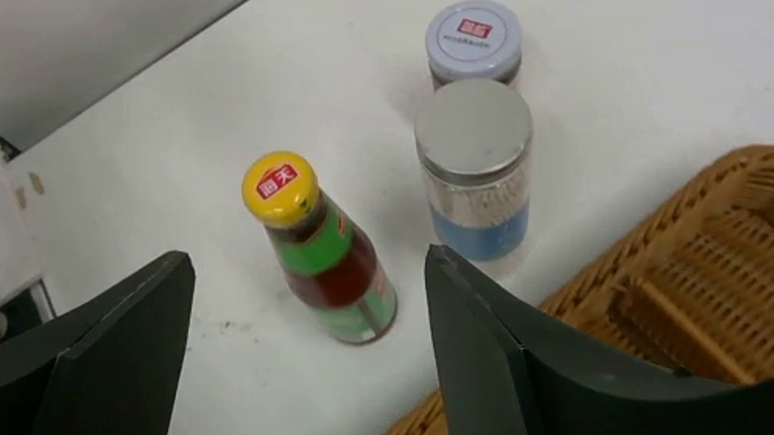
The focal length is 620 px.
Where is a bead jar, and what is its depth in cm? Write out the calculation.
Pixel: (475, 123)
Endpoints: (422, 170), (528, 170)
Size in pixels = 528 − 422 = 106 px
True size ≈ 5.2 cm
Depth = focal length × true size / size in pixels = 620 × 5.2 / 106 = 30.4 cm
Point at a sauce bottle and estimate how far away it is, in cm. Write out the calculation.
Pixel: (327, 256)
Endpoints: (282, 267), (356, 228)
Size in pixels = √((356 − 282)² + (267 − 228)²) = 84 px
True size ≈ 4.3 cm
Depth = focal length × true size / size in pixels = 620 × 4.3 / 84 = 31.7 cm
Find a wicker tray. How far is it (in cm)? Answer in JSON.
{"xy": [710, 290], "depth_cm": 36.8}
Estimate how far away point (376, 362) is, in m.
0.407
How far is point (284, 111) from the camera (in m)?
0.529
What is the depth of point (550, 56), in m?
0.486
